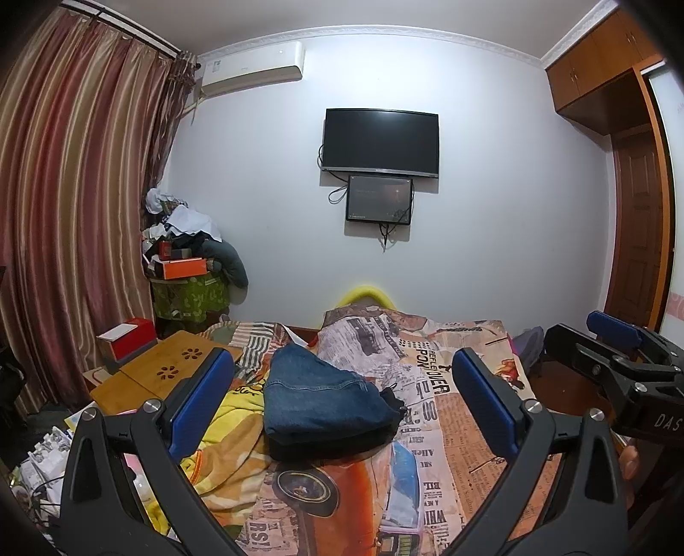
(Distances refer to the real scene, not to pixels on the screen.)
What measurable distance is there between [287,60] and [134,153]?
1.233 meters

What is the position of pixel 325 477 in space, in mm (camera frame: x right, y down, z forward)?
(-34, 380, 391)

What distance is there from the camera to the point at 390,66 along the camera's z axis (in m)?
1.379

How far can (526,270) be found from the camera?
1534 mm

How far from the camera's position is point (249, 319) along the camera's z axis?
1857 mm

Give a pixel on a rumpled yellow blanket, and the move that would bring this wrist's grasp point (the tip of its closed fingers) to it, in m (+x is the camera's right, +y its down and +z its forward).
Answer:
(222,445), offset (-0.234, 0.296, 0.266)

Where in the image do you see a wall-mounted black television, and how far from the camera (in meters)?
[381,143], 1.451 meters

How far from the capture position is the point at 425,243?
160.3 cm

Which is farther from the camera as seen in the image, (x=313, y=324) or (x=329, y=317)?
(x=313, y=324)

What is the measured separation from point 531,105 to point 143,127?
2859 millimetres

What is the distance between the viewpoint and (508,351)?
33.18 inches

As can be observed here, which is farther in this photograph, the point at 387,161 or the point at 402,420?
the point at 387,161

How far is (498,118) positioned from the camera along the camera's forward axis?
1354mm

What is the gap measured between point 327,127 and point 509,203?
1295 mm

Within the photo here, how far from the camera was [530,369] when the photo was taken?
1350mm

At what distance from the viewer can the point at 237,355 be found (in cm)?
84.2

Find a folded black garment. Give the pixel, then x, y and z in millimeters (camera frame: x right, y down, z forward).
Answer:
[338, 443], at (-9, 323, 436)

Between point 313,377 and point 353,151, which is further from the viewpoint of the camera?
point 353,151

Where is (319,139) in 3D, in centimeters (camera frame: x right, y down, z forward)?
(-15.6, -89.5, 155.5)

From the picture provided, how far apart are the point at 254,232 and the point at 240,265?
0.822ft

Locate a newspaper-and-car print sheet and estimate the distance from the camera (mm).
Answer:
(466, 445), 402 mm
